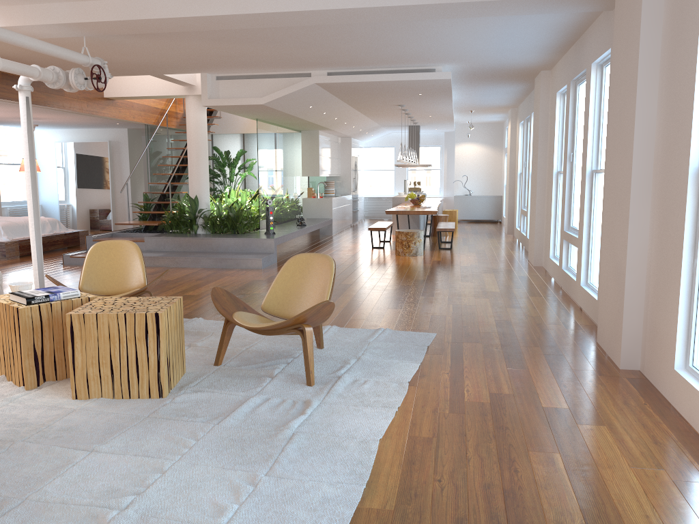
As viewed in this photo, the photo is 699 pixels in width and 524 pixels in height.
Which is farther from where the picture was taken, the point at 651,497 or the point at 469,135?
the point at 469,135

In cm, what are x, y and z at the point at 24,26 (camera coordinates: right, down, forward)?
(-289, -210, 538)

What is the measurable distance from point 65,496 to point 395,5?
4076 millimetres

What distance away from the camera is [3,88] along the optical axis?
25.2 feet

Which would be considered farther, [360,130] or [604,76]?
[360,130]

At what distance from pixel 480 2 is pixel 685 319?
2827mm

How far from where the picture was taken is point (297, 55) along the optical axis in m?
7.16

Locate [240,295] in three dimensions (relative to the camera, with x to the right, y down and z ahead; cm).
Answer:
(-120, 36, 666)

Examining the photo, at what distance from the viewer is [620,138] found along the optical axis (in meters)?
4.16

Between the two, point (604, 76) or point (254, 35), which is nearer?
point (604, 76)

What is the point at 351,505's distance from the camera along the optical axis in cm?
239

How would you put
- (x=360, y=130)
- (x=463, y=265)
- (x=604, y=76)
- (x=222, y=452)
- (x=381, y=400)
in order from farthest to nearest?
(x=360, y=130) > (x=463, y=265) > (x=604, y=76) > (x=381, y=400) > (x=222, y=452)

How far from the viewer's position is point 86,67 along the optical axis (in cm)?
790

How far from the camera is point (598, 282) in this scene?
5.25 metres

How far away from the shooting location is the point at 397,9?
4886 mm

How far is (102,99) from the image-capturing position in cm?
980

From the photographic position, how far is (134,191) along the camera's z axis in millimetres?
13608

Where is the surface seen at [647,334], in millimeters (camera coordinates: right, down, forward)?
(1921, 469, 3903)

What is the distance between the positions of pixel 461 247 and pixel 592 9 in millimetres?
6322

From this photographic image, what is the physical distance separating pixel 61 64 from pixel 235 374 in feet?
18.7

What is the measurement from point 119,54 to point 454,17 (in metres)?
4.05

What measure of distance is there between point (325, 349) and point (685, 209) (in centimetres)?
255

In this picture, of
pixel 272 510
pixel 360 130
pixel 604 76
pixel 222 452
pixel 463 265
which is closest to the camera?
pixel 272 510
